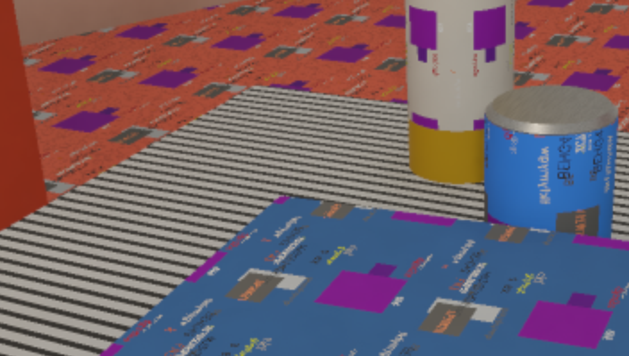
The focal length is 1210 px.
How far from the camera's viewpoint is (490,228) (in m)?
0.659

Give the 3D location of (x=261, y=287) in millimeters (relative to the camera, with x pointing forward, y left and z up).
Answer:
(610, 27, -55)

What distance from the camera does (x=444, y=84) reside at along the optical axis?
2.748 ft

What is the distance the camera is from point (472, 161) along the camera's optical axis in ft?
2.811

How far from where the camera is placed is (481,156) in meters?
0.857

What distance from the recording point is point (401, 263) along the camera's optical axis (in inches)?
24.61

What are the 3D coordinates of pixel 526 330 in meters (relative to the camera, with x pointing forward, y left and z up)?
(0.555, -0.098, -0.070)

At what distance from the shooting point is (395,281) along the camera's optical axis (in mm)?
607

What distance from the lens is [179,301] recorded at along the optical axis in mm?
601

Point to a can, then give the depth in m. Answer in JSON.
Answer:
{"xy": [551, 160], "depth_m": 0.655}

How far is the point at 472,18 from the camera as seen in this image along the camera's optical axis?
817mm
